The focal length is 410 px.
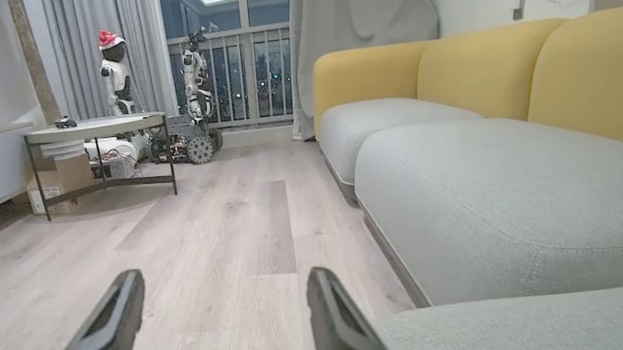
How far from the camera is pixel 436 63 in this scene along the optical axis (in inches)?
98.24

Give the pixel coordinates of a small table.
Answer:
(98, 135)

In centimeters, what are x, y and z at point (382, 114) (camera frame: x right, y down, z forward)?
(30.0, -25.8, 197.2)

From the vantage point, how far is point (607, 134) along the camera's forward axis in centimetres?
131.0

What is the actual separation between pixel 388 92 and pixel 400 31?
0.79m

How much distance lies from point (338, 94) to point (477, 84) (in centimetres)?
97.6

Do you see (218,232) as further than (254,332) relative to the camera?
Yes

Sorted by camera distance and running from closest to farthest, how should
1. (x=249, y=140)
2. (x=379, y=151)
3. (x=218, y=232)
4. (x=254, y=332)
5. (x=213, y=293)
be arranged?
1. (x=254, y=332)
2. (x=213, y=293)
3. (x=379, y=151)
4. (x=218, y=232)
5. (x=249, y=140)

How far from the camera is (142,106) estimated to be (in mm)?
3482

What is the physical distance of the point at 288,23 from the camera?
3698 mm

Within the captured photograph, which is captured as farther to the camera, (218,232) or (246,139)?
(246,139)

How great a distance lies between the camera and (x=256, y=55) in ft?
12.34

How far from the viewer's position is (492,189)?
2.791 ft

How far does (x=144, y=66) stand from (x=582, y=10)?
113.70 inches

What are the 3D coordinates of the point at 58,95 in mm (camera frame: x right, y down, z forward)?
(-1897, -621, 2916)

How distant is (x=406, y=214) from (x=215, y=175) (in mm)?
1814

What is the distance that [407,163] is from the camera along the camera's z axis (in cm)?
116.7

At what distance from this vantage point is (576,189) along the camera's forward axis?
796 millimetres
